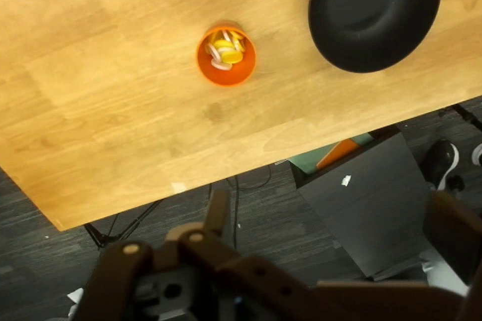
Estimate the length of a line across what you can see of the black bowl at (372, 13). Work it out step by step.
True size ≈ 16.3 cm
Edges: (309, 25), (431, 25)
Size in pixels = 431 − 309 = 122 px
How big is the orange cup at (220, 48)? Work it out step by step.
True size ≈ 8.5 cm
Edges: (207, 31), (244, 80)
Size in pixels = √((244 − 207)² + (80 − 31)²) = 61 px
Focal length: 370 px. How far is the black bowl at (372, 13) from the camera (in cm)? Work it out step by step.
Distance from the camera = focal length × true size ÷ size in pixels = 370 × 16.3 ÷ 122 = 49.4 cm
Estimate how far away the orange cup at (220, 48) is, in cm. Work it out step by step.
Distance from the camera = focal length × true size ÷ size in pixels = 370 × 8.5 ÷ 61 = 51.6 cm
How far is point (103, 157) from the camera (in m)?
0.632
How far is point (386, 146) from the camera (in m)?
1.001
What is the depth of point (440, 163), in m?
1.578
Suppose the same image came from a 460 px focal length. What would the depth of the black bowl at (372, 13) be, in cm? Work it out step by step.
Distance from the camera = focal length × true size ÷ size in pixels = 460 × 16.3 ÷ 122 = 61.5 cm
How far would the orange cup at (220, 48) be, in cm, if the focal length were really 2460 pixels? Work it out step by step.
Distance from the camera = focal length × true size ÷ size in pixels = 2460 × 8.5 ÷ 61 = 342.8 cm
